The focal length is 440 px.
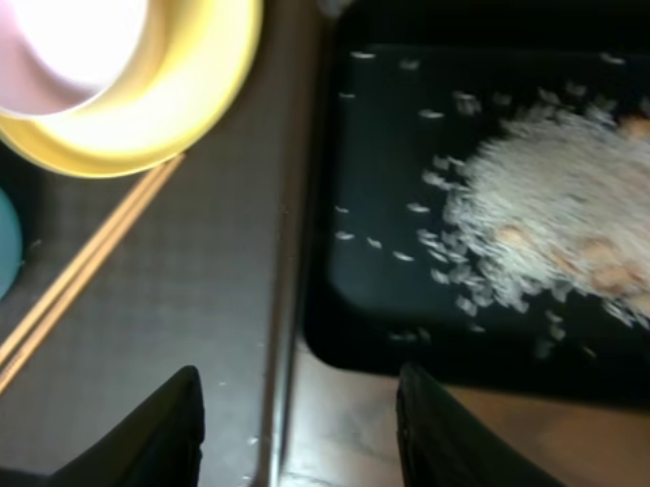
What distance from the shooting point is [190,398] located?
85mm

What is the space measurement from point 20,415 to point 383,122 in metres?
0.301

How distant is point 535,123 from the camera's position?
24.4 cm

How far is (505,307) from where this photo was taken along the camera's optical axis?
0.821 feet

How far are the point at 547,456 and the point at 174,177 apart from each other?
0.887 ft

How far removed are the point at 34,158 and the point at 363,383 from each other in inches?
9.43

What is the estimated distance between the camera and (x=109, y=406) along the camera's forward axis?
272mm

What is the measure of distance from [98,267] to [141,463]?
23.6 centimetres

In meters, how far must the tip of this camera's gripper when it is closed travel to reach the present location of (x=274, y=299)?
0.167

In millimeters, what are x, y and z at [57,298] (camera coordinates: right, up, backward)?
(-173, -35, -270)

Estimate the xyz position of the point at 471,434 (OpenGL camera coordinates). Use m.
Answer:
(0.022, -0.029, -0.068)

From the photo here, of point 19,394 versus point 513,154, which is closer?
point 513,154

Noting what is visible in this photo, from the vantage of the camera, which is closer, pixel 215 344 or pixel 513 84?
pixel 513 84

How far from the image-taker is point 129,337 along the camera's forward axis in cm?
26.9

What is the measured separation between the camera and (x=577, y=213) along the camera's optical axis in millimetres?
244

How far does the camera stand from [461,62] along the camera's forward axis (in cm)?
24.6

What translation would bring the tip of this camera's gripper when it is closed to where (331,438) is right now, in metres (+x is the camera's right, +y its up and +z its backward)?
(0.011, -0.083, -0.171)

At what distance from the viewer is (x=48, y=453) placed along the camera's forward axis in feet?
0.910

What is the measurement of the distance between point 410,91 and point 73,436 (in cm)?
30.1

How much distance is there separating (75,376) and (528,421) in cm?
27.8

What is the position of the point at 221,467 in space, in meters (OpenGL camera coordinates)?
(-0.065, -0.140, -0.269)

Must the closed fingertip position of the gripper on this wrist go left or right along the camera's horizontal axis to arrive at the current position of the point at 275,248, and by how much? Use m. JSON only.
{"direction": "left", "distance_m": 0.022}

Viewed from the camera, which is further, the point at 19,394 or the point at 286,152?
the point at 19,394

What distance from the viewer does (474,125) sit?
0.247 m

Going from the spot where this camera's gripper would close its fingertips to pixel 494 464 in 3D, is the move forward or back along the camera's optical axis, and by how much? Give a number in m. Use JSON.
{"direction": "back", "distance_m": 0.033}
